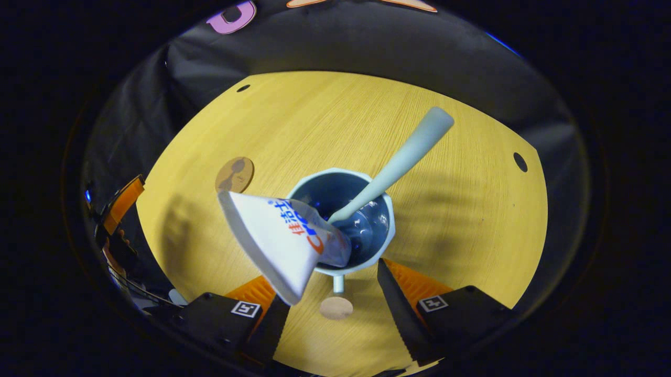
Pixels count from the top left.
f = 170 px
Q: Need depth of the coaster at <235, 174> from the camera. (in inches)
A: I'd say 9.3 in.
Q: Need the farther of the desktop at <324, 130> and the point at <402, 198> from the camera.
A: The desktop at <324, 130> is the farther one.
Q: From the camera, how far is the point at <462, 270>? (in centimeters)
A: 13.8 cm.
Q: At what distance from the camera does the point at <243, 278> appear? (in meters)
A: Estimated at 0.170 m.
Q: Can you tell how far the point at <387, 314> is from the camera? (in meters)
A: Estimated at 0.133 m.
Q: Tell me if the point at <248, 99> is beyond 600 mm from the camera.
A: no
